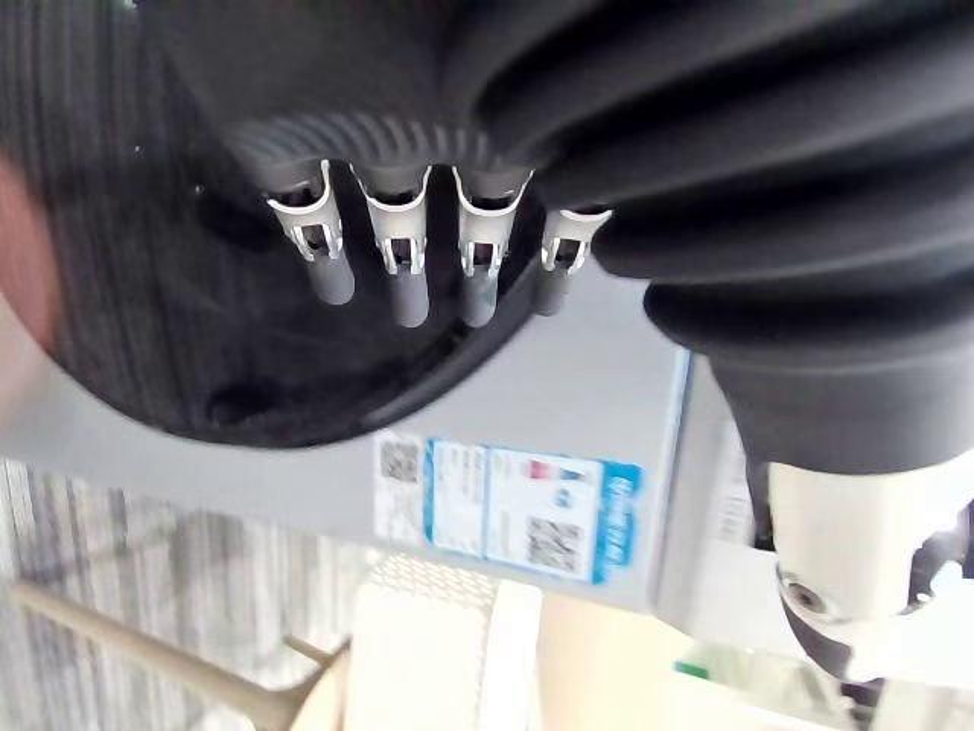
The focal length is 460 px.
camera to the blue-and-white sticker at (x=525, y=510) distance pls
A rough figure will do. Write numbers in words. -> two hundred fifty-six millimetres
Can the hand, opened 30 millimetres, get around the blue-and-white sticker at (x=525, y=510)? True or false? -> false
how long is the thing, the blue-and-white sticker at (x=525, y=510)
A rough figure will do. Write numbers in words. -> one hundred forty-eight millimetres
